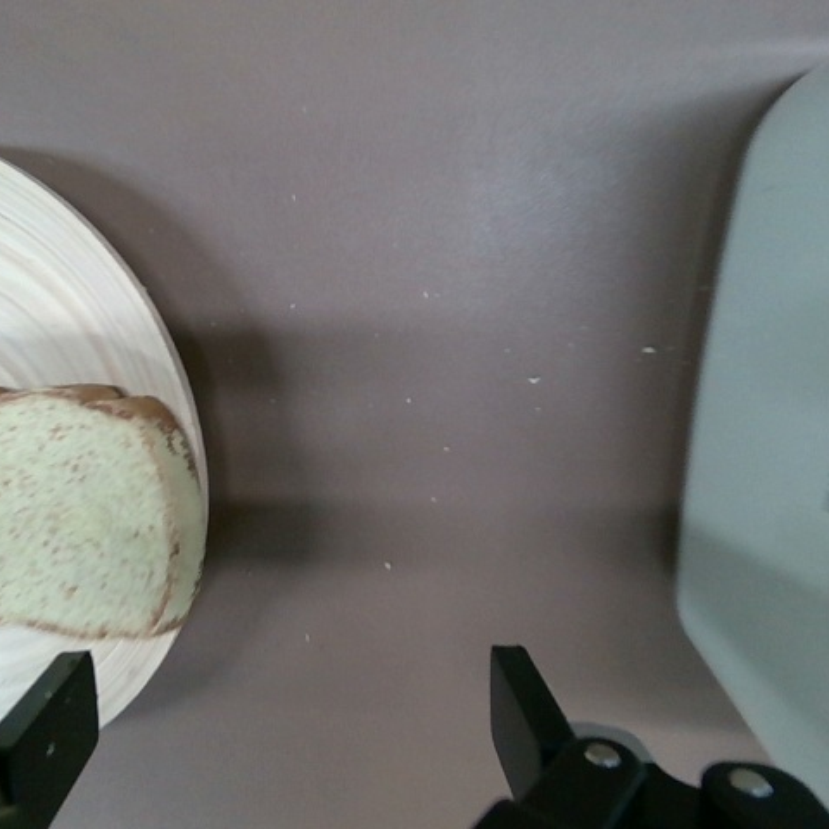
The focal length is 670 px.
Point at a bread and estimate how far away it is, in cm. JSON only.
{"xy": [69, 517], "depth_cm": 29.0}
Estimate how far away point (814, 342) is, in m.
0.180
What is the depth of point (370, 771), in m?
0.336
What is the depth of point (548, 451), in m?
0.293
